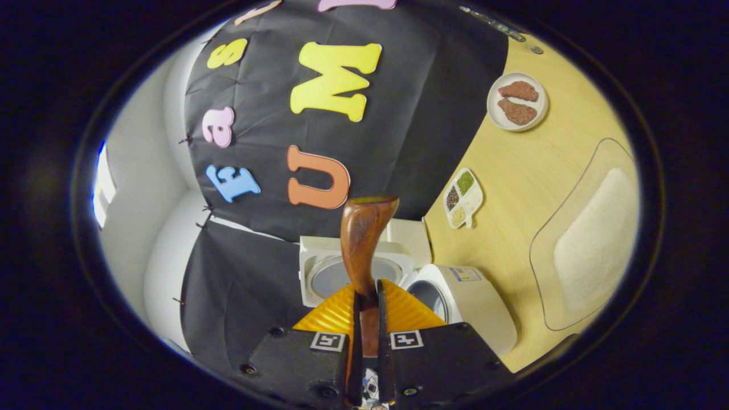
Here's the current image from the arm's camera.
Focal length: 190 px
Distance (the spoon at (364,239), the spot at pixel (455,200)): 517 millimetres
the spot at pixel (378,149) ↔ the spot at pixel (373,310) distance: 603 millimetres
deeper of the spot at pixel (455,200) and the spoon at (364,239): the spot at pixel (455,200)
